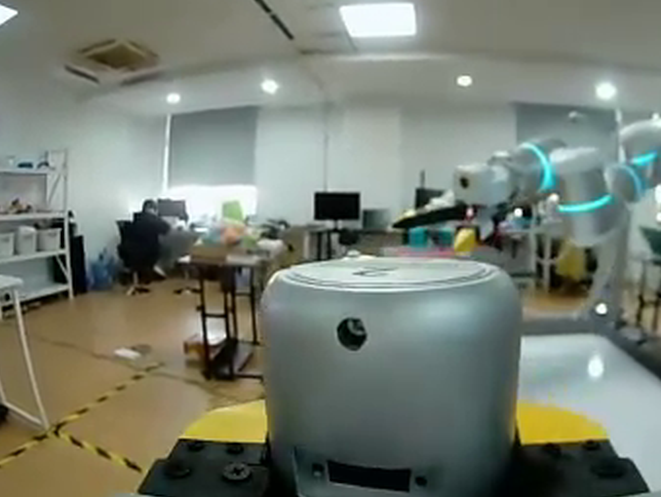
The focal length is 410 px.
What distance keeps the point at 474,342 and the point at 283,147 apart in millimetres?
5319

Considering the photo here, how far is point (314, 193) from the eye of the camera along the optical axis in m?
5.010

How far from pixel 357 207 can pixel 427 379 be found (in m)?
4.988

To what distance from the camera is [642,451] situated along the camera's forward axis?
0.324 m

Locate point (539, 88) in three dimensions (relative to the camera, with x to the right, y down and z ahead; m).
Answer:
(2.439, -1.920, 4.207)

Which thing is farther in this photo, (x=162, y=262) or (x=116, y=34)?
(x=162, y=262)

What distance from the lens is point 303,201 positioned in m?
5.209

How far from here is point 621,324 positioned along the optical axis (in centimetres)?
201.7

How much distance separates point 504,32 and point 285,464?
3926 millimetres

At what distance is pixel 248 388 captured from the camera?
7.604 feet

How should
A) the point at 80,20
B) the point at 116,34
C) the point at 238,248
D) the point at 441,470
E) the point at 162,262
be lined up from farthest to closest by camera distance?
the point at 162,262 > the point at 116,34 > the point at 80,20 > the point at 238,248 > the point at 441,470

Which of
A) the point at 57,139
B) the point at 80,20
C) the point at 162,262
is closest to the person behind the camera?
the point at 80,20

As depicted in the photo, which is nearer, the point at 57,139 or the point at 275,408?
the point at 275,408

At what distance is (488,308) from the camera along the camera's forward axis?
71 millimetres

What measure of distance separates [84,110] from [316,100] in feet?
10.214

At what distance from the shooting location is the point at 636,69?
3264 millimetres

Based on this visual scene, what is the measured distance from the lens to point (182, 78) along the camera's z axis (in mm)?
4273

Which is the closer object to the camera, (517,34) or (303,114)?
(517,34)

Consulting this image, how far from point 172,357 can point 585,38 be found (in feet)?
14.218

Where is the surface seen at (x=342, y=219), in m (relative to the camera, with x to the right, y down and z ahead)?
(0.141, -0.354, 5.031)

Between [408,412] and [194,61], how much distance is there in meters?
4.717

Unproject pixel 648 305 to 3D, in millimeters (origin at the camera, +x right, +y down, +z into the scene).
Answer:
(2149, 430, 2207)

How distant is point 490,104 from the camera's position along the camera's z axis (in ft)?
15.593
